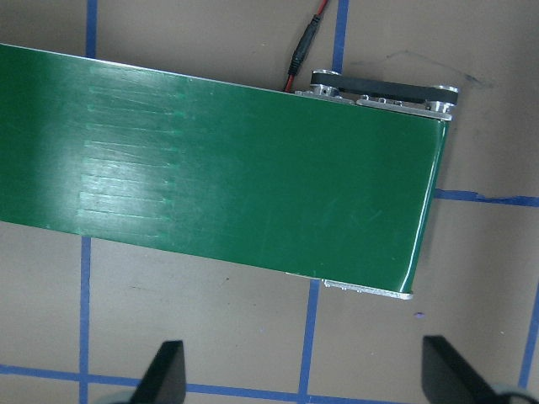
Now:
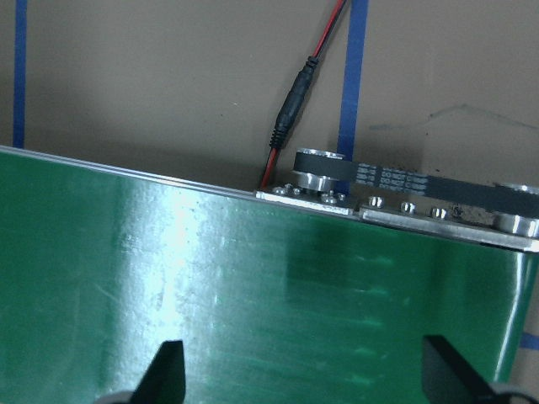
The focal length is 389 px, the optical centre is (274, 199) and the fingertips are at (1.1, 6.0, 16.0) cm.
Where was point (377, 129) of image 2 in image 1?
[355, 64]
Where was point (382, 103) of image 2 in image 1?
[359, 48]
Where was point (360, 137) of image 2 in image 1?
[345, 69]
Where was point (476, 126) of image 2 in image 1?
[412, 63]
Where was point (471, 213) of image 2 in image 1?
[414, 104]
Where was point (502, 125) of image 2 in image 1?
[426, 63]
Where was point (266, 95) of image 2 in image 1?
[285, 39]
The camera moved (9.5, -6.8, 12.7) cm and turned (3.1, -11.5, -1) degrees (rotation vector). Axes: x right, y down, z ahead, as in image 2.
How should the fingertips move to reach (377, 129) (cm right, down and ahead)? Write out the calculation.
Same point in image 1: (355, 64)
Lens distortion: small
Without the rotation = (355, 64) rotated by (-3.1, 11.5, 1) degrees = (441, 81)
Parallax in x = 441 - 377 = 64 px
Pixels from centre = 441 - 274 = 167 px
Depth = (focal length * move right - pixels from centre * move ahead) / parallax = (389 * 9.5 - 167 * 12.7) / 64 = (3695.5 - 2120.9) / 64 = 1574.6 / 64 = 24.6 cm
Right of the camera = (x - centre x) * depth / focal length = (377 - 274) * 24.6 / 389 = 6.5 cm
Down from the camera = (y - centre y) * depth / focal length = (129 - 199) * 24.6 / 389 = -4.4 cm
From the fingertips = (right, down, depth) - fingertips = (6.5, -4.4, 24.6) - (1.1, 6.0, 16.0) = (5.4, -10.4, 8.6) cm
If I closed now, would that point be between the fingertips? no
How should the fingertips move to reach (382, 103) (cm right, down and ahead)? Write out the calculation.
Same point in image 1: (359, 48)
Lens distortion: small
Without the rotation = (359, 48) rotated by (-3.1, 11.5, 1) degrees = (446, 65)
Parallax in x = 446 - 382 = 64 px
Pixels from centre = 446 - 274 = 172 px
Depth = (focal length * move right - pixels from centre * move ahead) / parallax = (389 * 9.5 - 172 * 12.7) / 64 = (3695.5 - 2184.4) / 64 = 1511.1 / 64 = 23.6 cm
Right of the camera = (x - centre x) * depth / focal length = (382 - 274) * 23.6 / 389 = 6.6 cm
Down from the camera = (y - centre y) * depth / focal length = (103 - 199) * 23.6 / 389 = -5.8 cm
From the fingertips = (right, down, depth) - fingertips = (6.6, -5.8, 23.6) - (1.1, 6.0, 16.0) = (5.5, -11.8, 7.6) cm
If I closed now, would that point be between the fingertips? no
